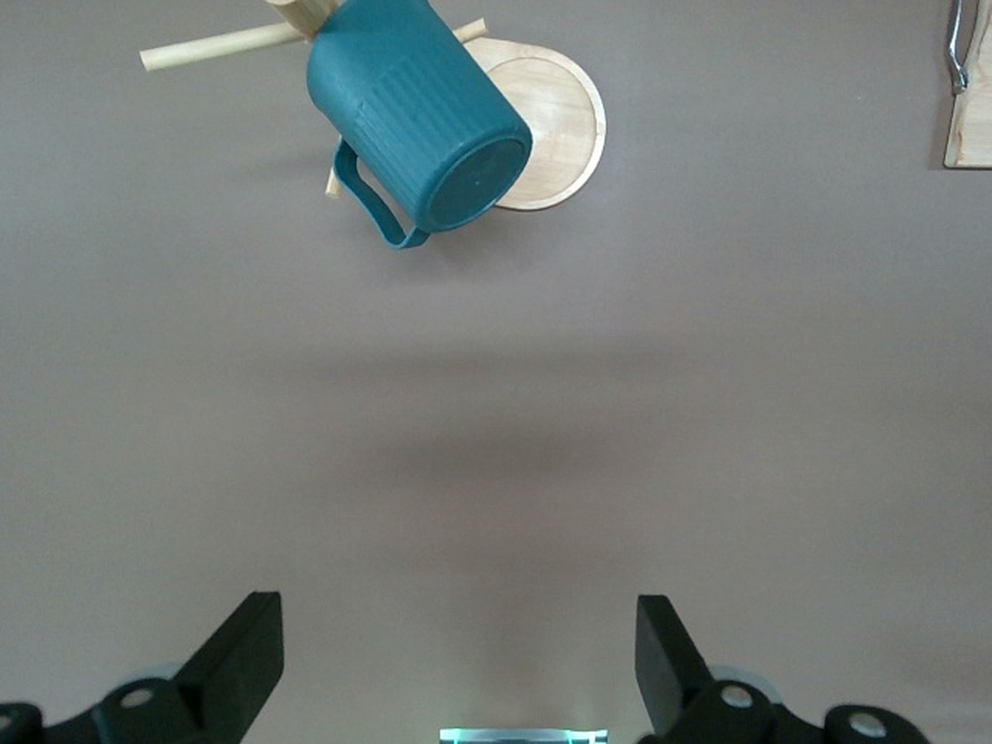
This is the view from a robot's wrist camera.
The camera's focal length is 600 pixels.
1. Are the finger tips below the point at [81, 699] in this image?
no
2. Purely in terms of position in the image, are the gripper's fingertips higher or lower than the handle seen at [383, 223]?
lower
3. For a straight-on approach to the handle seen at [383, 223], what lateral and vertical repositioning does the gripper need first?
left 0.060 meters; up 0.137 meters
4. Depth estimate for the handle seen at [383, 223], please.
approximately 0.360 meters
